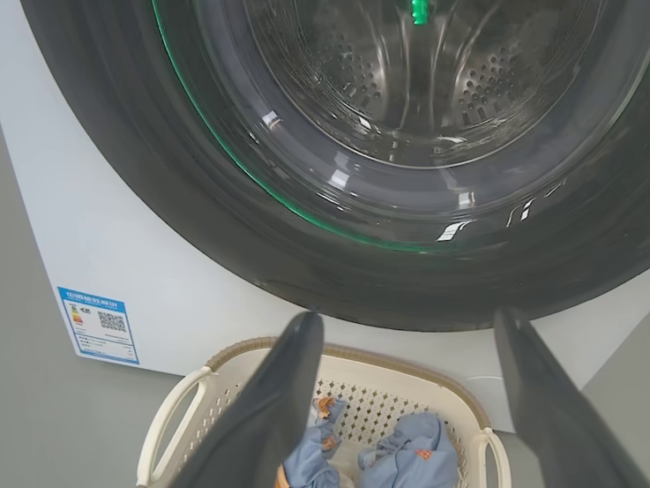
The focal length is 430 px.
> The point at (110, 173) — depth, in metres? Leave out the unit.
0.378
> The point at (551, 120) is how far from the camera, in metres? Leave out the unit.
0.307
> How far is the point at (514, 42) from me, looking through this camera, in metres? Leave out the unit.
0.294
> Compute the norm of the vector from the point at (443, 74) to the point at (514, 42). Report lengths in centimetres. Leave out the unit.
5.7
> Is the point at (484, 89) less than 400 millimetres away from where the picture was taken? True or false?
True
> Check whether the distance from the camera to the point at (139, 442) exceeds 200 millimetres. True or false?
True
